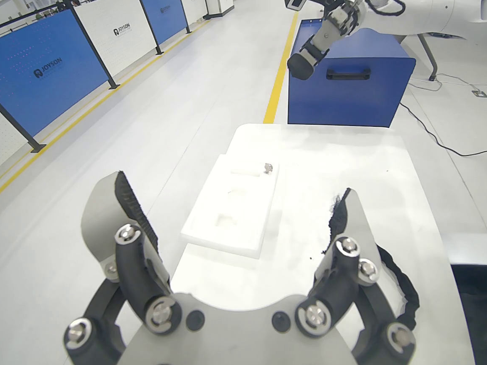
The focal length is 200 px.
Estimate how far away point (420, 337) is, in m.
0.326
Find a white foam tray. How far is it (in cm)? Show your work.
Pixel: (227, 218)
Edges: (199, 194), (269, 210)
Size in the image = sqrt((269 - 199)^2 + (210 - 194)^2) = 72 px
Real size ≈ 20.1 cm
Depth = focal length * real size / size in the image = 200 * 20.1 / 72 = 55.8 cm
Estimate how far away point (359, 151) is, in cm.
65.7
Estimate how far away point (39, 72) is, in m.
2.088
